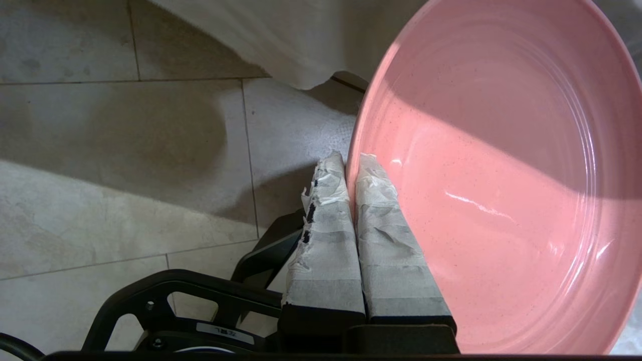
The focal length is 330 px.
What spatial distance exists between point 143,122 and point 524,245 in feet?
2.047

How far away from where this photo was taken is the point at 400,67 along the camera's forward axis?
14.9cm

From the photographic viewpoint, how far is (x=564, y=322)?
0.174 metres

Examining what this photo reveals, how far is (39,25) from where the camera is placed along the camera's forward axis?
20.52 inches

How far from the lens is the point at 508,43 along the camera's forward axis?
165mm

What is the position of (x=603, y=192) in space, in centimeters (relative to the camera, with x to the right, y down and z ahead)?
(16.1, 0.4, 18.5)

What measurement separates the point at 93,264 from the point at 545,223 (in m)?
0.706

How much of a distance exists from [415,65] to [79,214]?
65.6 cm

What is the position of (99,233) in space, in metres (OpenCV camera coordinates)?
(-0.413, 0.091, 0.598)

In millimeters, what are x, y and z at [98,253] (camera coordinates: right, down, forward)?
(-418, 129, 602)

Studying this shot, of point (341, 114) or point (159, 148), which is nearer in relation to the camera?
point (159, 148)

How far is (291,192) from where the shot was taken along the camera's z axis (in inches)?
27.48

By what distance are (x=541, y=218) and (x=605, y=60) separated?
8.7 cm

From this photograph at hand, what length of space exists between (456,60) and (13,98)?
0.676 metres

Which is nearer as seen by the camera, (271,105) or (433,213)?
(433,213)

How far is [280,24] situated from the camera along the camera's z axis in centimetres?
30.5

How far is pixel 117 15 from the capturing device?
56.0cm

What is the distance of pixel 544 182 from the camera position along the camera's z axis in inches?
7.23

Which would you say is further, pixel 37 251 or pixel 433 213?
pixel 37 251

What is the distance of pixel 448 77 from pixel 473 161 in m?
0.046

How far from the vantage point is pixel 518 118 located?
0.176 metres
